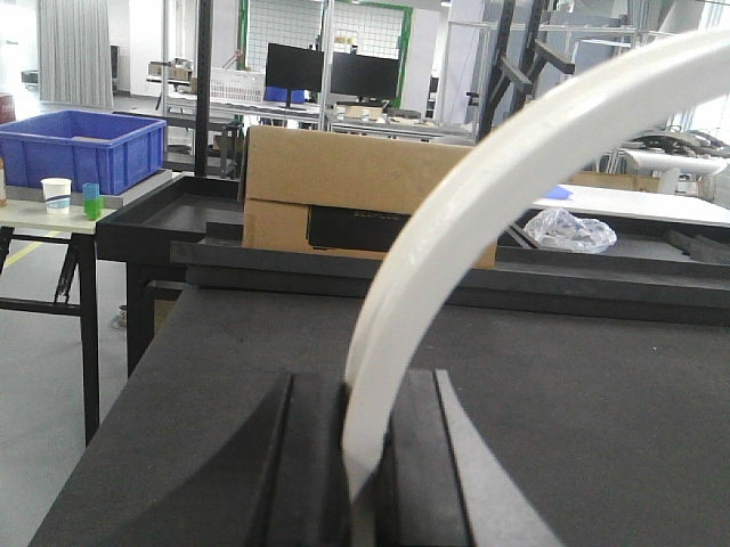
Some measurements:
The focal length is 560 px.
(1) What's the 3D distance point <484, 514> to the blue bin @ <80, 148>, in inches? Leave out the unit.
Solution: 61.9
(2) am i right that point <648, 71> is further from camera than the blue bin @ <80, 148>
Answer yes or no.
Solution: no
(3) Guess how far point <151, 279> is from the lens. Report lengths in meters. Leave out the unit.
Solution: 1.412
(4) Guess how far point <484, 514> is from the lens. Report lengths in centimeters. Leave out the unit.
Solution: 6.8
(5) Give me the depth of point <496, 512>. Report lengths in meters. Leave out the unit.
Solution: 0.069
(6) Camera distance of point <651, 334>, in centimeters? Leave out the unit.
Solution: 99.6
